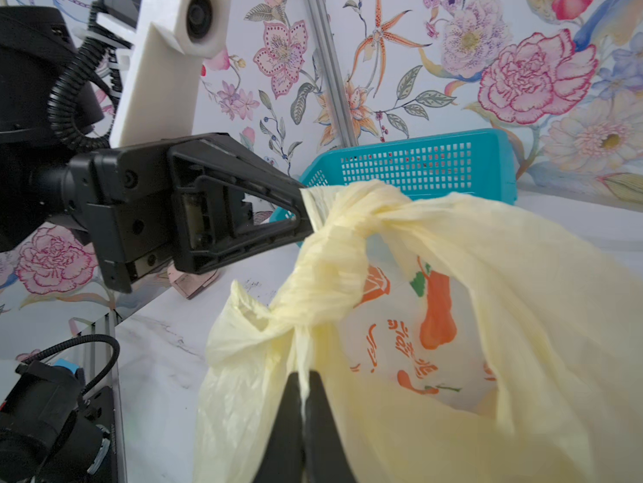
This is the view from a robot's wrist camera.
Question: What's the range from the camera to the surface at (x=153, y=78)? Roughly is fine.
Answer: ~13 centimeters.

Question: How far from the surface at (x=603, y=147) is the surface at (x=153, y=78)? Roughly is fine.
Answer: ~61 centimeters.

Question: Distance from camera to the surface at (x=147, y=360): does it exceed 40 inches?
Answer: No.

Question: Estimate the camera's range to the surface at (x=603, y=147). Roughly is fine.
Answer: ~46 centimeters.

